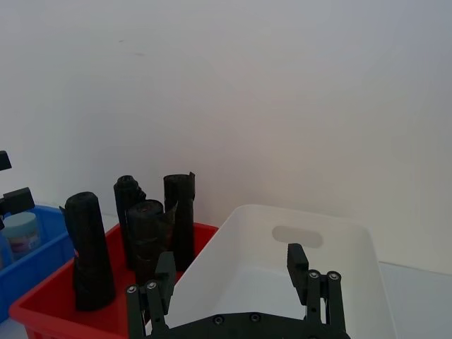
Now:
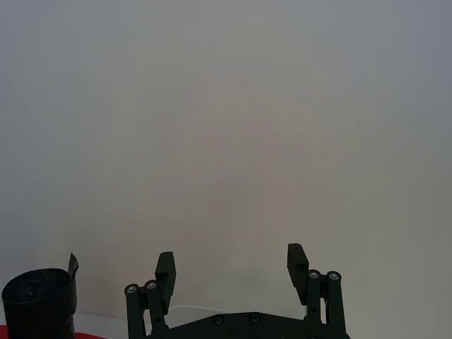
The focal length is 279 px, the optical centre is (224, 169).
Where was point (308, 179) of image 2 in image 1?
[332, 122]
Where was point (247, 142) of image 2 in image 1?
[290, 100]
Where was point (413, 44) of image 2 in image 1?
[391, 24]
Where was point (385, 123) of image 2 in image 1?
[380, 78]
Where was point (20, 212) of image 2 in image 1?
[155, 159]
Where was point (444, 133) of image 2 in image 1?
[425, 80]
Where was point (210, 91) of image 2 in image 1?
[265, 71]
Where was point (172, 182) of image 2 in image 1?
[245, 132]
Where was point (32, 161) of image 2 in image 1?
[164, 126]
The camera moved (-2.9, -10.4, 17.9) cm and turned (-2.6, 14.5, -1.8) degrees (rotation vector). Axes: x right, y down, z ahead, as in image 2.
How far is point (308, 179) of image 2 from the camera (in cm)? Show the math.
Same point in image 1: (332, 122)
Lens distortion: small
Corrected for the turn = (332, 122) rotated by (2.6, -14.5, 1.8) degrees = (259, 114)
Shift in y = 114 - 179 = -65 px
Pixels from centre = 114 - 169 = -55 px
Depth = (focal length * move down - pixels from centre * move ahead) / shift = (279 * (-10.4) - (-55) * 17.9) / (-65) = (-2901.6 - (-984.5)) / (-65) = -1917.1 / (-65) = 29.5 cm
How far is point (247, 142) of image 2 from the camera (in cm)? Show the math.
Same point in image 1: (290, 100)
Lens distortion: small
Corrected for the turn = (290, 100) rotated by (2.6, -14.5, 1.8) degrees = (221, 89)
Shift in y = 89 - 142 = -53 px
Pixels from centre = 89 - 169 = -80 px
Depth = (focal length * move down - pixels from centre * move ahead) / shift = (279 * (-10.4) - (-80) * 17.9) / (-53) = (-2901.6 - (-1432)) / (-53) = -1469.6 / (-53) = 27.7 cm
